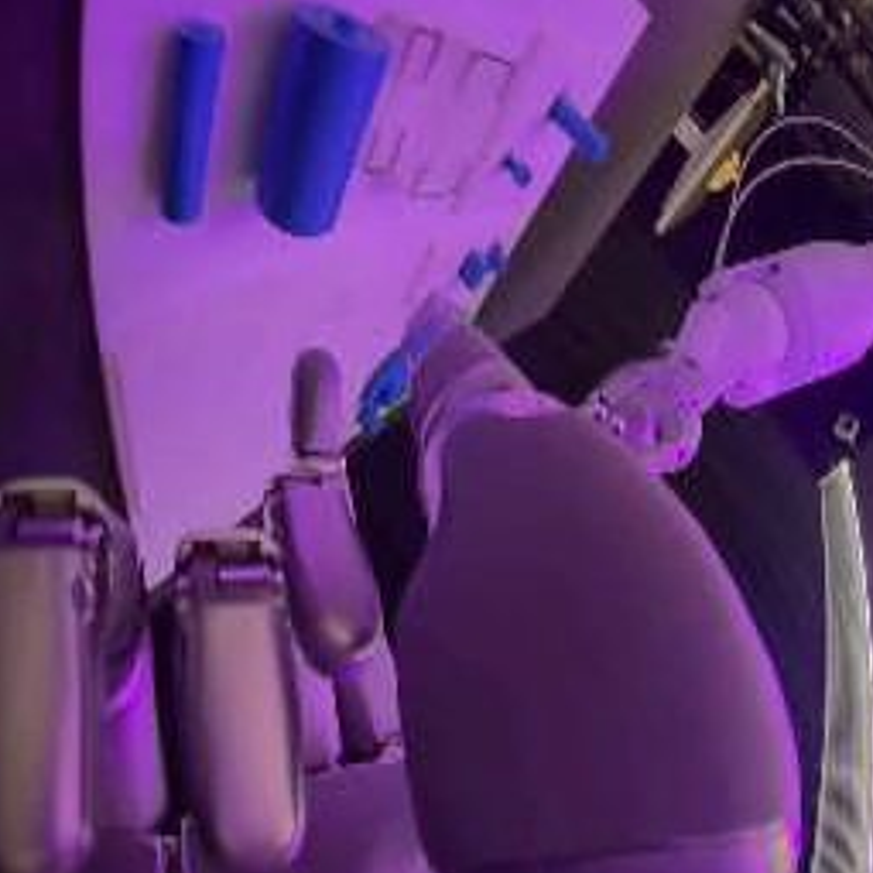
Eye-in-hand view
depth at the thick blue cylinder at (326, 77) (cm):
11.2
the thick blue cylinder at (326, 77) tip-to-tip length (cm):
6.2
